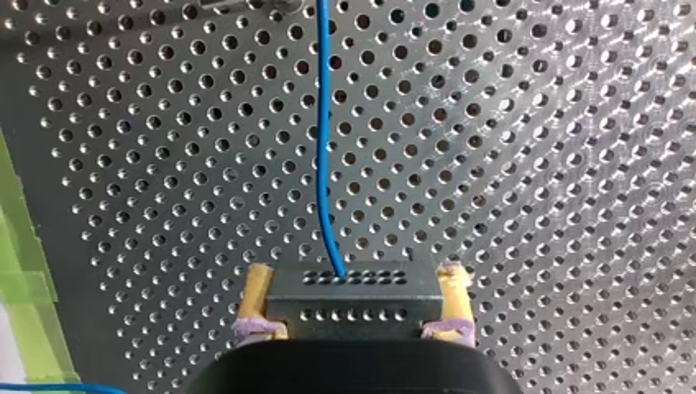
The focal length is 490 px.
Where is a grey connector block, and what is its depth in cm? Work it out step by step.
Pixel: (375, 304)
Endpoints: (268, 300), (442, 300)
Apparent span = 442 - 268 = 174 px
Physical span ~ 3.9 cm
Distance from the camera = focal length * physical span / apparent span = 490 * 3.9 / 174 = 11.0 cm
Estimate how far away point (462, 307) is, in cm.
11.7
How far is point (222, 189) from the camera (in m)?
0.334
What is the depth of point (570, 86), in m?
0.298
